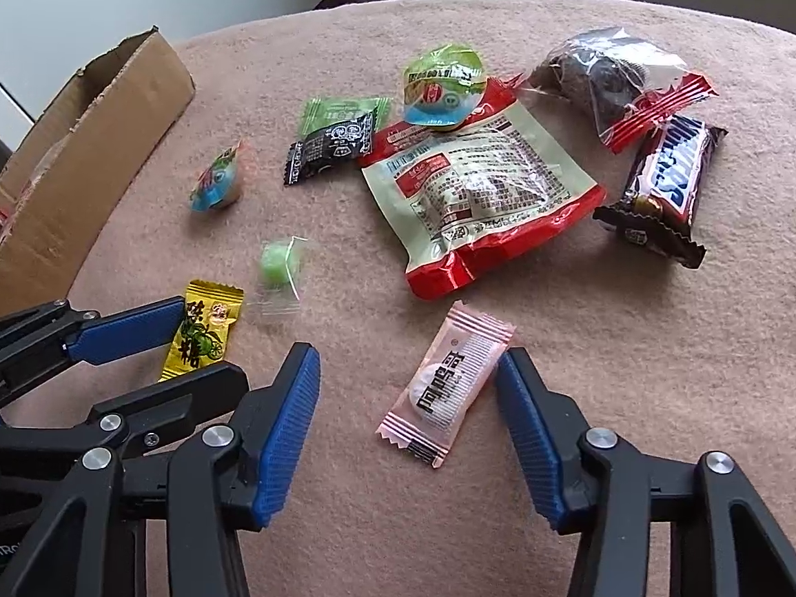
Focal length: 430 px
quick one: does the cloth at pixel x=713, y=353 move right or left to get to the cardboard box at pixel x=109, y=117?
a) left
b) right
a
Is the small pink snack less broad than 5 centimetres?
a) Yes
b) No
a
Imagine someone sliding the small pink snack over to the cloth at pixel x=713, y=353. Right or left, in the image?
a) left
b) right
b
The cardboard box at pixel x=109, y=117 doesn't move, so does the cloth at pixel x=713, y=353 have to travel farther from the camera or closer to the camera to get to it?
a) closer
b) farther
b
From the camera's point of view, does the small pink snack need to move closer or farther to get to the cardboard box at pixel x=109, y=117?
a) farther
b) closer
a
